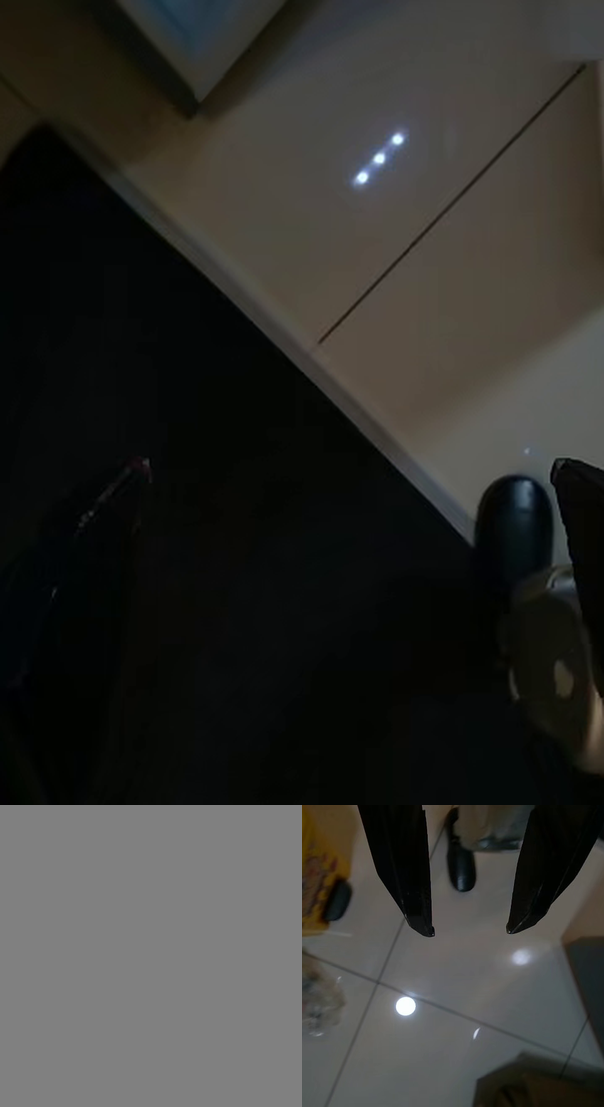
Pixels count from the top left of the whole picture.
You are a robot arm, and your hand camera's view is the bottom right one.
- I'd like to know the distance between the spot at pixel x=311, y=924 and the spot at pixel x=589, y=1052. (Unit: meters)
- Approximately 0.843 m.
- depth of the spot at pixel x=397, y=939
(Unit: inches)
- Roughly 24.9 in.
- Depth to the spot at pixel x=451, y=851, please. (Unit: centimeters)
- It's 58.0 cm away.
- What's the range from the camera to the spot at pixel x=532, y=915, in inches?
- 3.5 in.
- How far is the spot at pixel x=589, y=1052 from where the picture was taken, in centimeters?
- Estimated at 77.3 cm.
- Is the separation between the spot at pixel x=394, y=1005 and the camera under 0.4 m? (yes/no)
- No.
